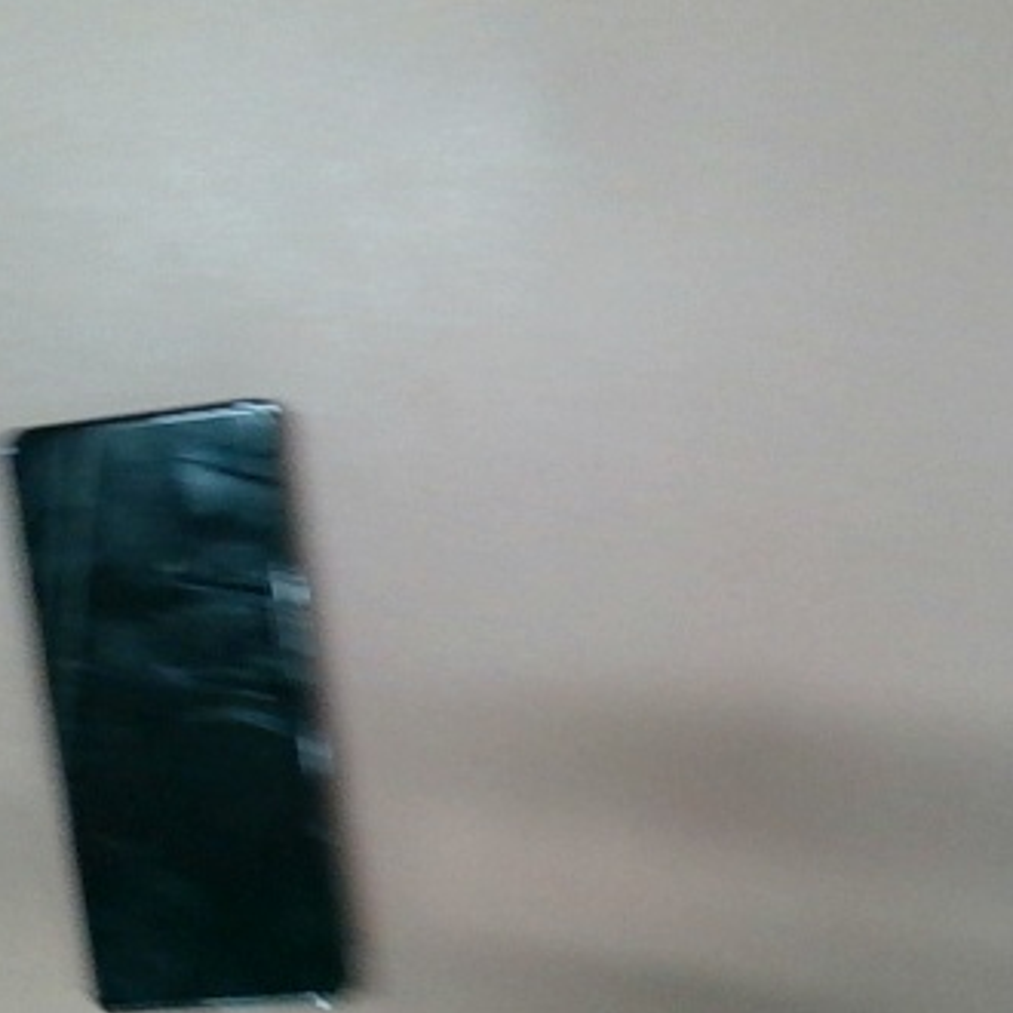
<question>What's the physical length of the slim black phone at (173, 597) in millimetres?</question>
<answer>157</answer>
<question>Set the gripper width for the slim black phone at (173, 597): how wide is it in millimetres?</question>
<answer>72</answer>
